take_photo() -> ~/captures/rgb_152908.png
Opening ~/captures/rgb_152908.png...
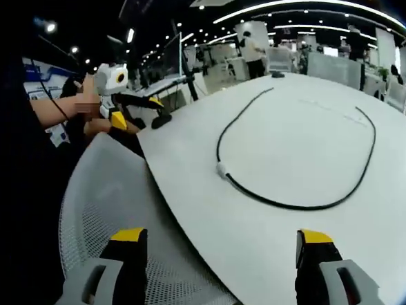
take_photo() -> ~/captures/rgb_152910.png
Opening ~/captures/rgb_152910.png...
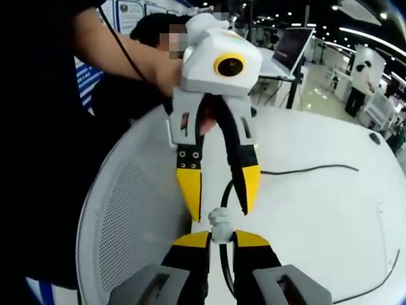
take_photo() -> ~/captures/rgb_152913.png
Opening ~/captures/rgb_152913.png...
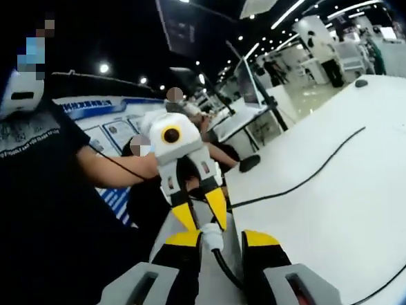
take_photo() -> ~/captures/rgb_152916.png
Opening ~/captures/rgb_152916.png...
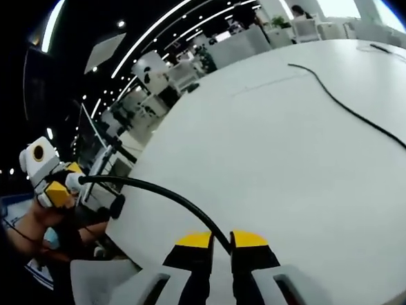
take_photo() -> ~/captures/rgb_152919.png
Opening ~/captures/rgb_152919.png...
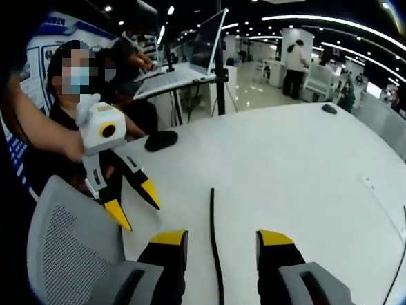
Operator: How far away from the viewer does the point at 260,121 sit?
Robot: 47.1cm.
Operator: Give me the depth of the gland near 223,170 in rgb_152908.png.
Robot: 29.0cm.
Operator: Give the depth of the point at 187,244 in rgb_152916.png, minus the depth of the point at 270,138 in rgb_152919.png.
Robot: -31.5cm.
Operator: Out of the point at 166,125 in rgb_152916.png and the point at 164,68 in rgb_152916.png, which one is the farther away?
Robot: The point at 164,68 in rgb_152916.png.
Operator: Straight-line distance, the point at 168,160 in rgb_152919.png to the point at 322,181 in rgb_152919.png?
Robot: 38.0cm.
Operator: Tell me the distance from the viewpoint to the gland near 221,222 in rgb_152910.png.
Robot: 11.0cm.
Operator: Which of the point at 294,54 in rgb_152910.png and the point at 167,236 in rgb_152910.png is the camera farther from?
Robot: The point at 294,54 in rgb_152910.png.
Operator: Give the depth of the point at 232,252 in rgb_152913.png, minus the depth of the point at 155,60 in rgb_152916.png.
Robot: -444.5cm.
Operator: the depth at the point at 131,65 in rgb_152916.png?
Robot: 457.6cm.
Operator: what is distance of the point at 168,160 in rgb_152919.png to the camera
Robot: 36.0cm.
